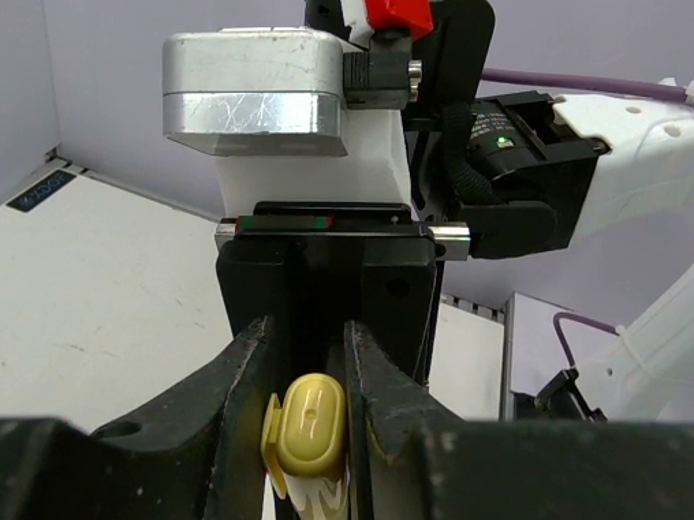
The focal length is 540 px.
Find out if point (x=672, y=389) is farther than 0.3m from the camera Yes
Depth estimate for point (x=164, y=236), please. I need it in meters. Looks like 0.711m.
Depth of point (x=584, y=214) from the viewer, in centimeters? The depth is 26.2cm.
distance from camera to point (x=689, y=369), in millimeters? 423mm.
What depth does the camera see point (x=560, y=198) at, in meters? I'd estimate 0.250m.
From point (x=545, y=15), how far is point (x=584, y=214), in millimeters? The distance is about 404mm.
